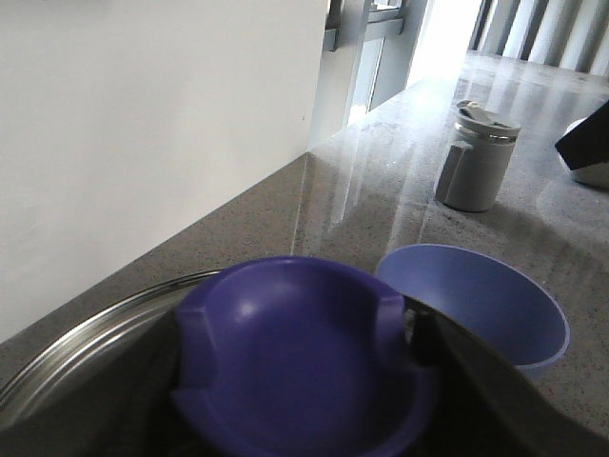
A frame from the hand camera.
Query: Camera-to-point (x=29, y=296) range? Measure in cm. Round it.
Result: ~36cm
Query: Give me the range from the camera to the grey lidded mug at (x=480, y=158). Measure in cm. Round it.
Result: ~63cm
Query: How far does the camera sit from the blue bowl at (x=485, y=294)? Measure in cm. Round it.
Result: ~44cm
